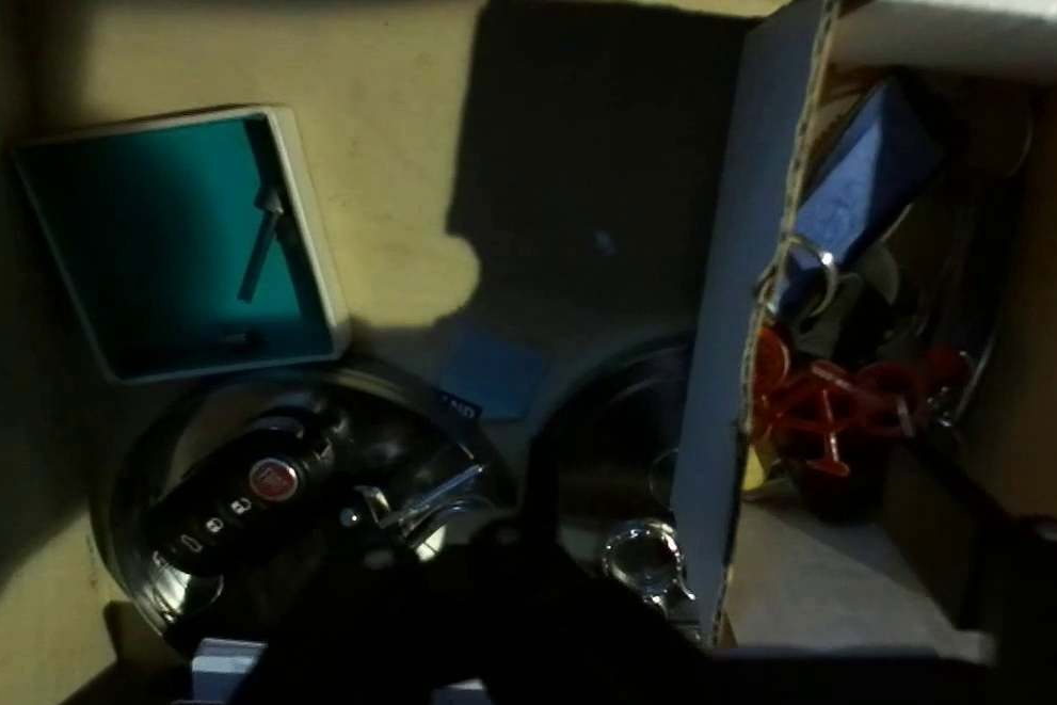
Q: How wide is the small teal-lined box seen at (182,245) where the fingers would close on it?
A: Roughly 2.9 in.
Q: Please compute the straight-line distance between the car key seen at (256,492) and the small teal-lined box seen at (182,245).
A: Roughly 3.0 in.
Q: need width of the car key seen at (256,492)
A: Roughly 1.3 in.
